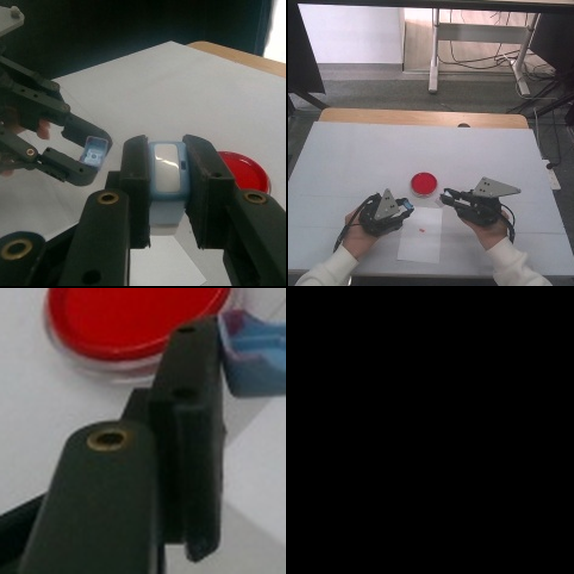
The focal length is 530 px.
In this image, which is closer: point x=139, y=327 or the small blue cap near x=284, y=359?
The small blue cap near x=284, y=359
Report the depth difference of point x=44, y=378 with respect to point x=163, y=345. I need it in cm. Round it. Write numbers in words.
Three centimetres
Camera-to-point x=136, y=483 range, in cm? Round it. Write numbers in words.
Seven centimetres
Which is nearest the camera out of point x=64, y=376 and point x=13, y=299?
Point x=64, y=376
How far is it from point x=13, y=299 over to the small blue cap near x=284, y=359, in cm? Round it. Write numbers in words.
Nineteen centimetres
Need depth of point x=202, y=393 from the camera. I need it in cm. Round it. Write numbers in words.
Eight centimetres
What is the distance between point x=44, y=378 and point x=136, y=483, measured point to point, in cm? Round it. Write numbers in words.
Sixteen centimetres
